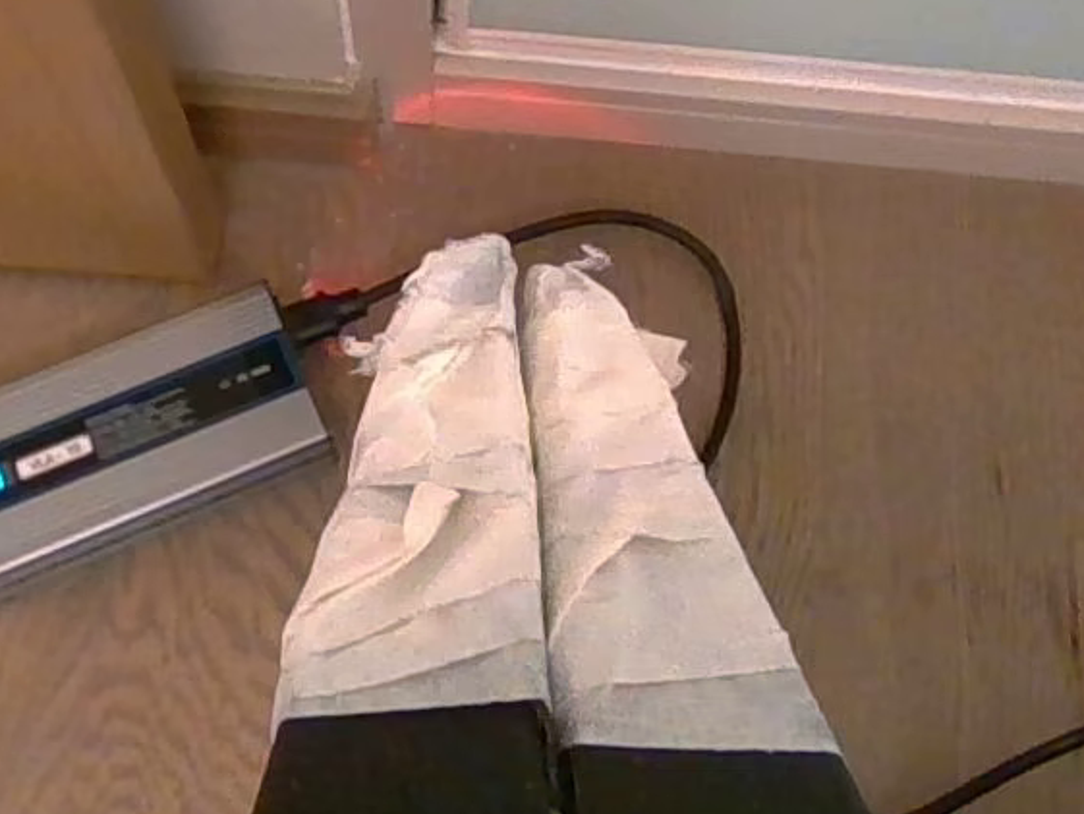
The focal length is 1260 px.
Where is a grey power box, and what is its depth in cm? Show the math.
Location: (85, 453)
Edge pixels: (78, 358), (148, 528)
Span in the image = √((148 − 78)² + (528 − 358)²) = 184 px
True span ≈ 10.6 cm
Depth = focal length × true span ÷ span in the image = 1260 × 10.6 ÷ 184 = 72.6 cm
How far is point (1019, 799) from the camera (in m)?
0.671
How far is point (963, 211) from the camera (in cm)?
79.4
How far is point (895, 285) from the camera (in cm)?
77.8
